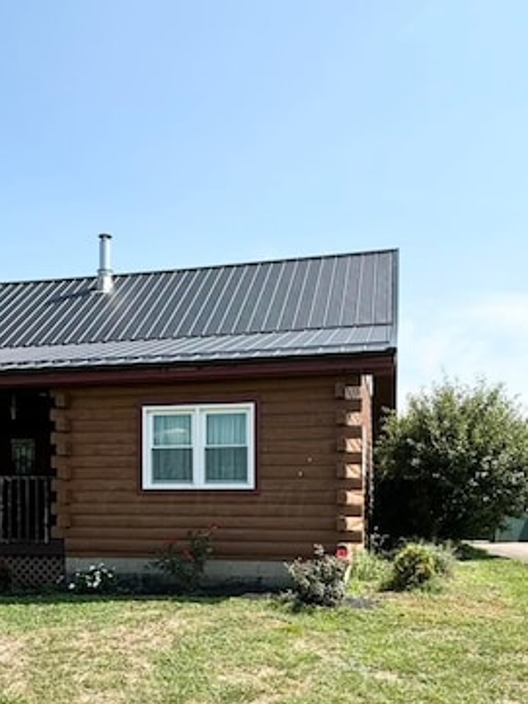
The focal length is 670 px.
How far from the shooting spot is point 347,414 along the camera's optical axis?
9403 mm

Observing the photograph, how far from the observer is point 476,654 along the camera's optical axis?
6.04 metres

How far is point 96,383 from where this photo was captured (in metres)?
9.95

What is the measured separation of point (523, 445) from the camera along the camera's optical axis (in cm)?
1391

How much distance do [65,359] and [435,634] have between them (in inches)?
265

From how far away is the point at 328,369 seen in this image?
30.7ft

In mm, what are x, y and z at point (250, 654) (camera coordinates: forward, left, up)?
(5904, 122, -2889)

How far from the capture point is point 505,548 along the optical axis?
18429 mm

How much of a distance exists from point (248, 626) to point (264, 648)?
0.89 metres

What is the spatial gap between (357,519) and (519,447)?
600 cm

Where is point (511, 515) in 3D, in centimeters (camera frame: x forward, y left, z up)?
(1428, -533, -363)

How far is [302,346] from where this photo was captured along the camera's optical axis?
9738 millimetres

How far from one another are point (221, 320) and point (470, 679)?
9.35 metres

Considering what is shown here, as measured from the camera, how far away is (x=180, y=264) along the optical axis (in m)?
16.4

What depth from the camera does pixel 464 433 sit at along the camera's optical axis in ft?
45.3

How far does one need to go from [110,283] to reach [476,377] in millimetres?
8440

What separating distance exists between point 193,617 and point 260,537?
2118 mm

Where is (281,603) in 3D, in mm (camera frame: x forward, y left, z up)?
(8130, -233, -3258)
